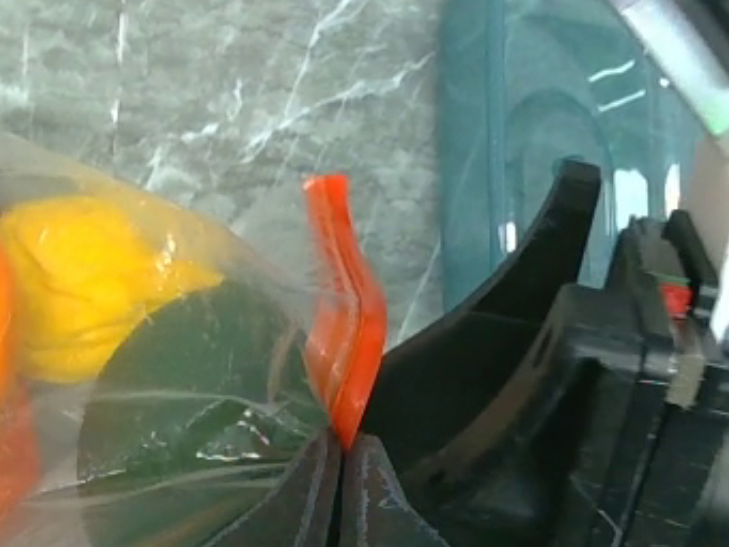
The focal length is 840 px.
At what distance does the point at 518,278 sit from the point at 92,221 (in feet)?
0.461

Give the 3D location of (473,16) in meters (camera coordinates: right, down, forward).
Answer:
(0.055, -0.129, 0.433)

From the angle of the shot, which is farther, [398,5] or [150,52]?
[398,5]

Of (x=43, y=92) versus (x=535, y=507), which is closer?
(x=535, y=507)

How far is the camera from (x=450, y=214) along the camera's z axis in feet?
1.433

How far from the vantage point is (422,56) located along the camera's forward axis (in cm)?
44.3

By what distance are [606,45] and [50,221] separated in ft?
1.250

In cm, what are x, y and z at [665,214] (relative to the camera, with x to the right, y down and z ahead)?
(19.7, -3.8, 54.6)

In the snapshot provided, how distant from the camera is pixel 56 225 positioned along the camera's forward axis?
0.861 ft

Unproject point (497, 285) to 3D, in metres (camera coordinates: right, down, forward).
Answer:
(0.034, 0.003, 0.215)

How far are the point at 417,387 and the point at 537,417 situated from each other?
0.085 m

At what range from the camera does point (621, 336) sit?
131 millimetres

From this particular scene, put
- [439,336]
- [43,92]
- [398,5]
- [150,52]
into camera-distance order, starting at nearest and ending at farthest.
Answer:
[439,336]
[43,92]
[150,52]
[398,5]

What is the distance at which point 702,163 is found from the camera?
6.42 inches

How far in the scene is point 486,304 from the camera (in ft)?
0.709

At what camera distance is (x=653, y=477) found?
0.464 feet

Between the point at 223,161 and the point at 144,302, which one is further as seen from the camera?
the point at 223,161

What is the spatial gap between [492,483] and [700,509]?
42 millimetres

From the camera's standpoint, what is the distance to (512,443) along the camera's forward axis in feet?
0.471

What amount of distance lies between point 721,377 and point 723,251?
0.087 ft

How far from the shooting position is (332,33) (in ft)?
1.354

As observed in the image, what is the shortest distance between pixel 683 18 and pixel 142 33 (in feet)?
0.874

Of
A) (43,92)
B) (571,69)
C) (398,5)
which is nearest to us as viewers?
(43,92)
